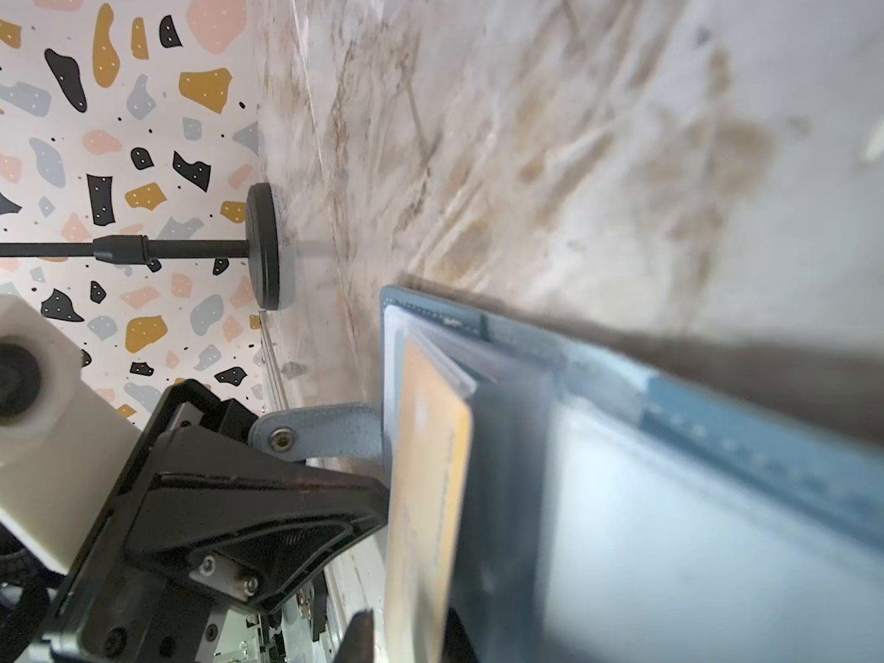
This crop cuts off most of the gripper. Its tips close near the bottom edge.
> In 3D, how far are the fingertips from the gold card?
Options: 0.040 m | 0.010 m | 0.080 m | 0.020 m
0.040 m
